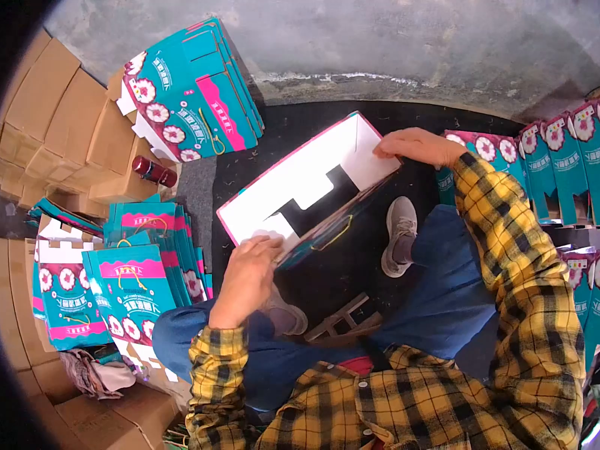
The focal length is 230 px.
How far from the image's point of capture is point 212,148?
79.5 centimetres

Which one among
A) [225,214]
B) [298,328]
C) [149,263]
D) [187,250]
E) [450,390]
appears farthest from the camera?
[187,250]

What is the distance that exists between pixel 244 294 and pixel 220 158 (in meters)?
0.68

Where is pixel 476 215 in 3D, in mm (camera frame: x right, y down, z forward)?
(227, -12, 235)

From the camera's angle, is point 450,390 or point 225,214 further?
point 225,214

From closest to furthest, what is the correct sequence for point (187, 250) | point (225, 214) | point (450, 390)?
point (450, 390), point (225, 214), point (187, 250)

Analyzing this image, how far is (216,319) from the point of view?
0.960 ft

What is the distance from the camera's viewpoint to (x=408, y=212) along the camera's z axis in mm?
661

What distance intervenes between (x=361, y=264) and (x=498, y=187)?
554mm

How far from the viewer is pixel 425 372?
0.23m

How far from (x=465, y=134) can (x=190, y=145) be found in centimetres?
98.6

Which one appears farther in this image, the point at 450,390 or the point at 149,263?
the point at 149,263

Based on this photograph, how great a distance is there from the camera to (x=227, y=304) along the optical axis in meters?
0.30

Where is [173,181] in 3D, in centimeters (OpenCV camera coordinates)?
(-53.5, -17.7, 84.8)

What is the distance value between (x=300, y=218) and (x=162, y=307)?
52.8 cm

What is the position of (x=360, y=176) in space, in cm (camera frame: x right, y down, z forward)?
(10.6, -8.5, 39.2)

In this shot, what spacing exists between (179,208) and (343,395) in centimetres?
80.2

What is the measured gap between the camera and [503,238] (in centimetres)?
20.6

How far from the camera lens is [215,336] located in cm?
27.3

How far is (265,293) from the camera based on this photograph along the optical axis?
0.32 meters

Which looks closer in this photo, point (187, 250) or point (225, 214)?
point (225, 214)

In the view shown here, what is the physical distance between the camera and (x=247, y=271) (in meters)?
0.31

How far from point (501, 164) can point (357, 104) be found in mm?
593
